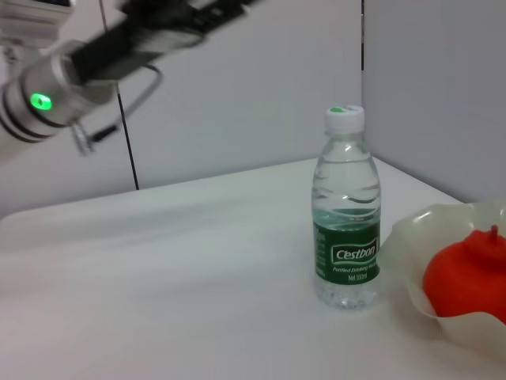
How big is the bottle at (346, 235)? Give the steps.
Actual size ≈ 18.0 cm
Opposite edges: (346, 106), (346, 308)
Size in the image = 308 - 106 = 202 px
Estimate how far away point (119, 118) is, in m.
0.727
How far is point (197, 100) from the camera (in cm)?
74.9
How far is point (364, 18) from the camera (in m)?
0.778
